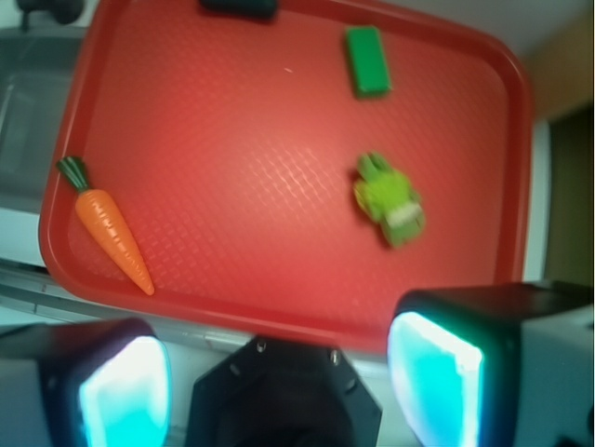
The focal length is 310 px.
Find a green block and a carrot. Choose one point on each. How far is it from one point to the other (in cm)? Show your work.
Green block: pixel (366, 53), depth ≈ 25.9 cm
Carrot: pixel (98, 211), depth ≈ 22.4 cm
Gap in the image plane ≈ 25.3 cm
Depth gap = 25.9 - 22.4 = 3.5 cm
Straight-line distance = sqrt(gap in the image plane^2 + depth gap^2) = sqrt(25.3^2 + 3.5^2) = 25.5 cm
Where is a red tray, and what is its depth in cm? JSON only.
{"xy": [224, 129], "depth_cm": 26.0}
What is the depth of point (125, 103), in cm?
25.6
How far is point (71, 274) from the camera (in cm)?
23.3
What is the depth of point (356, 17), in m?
0.271
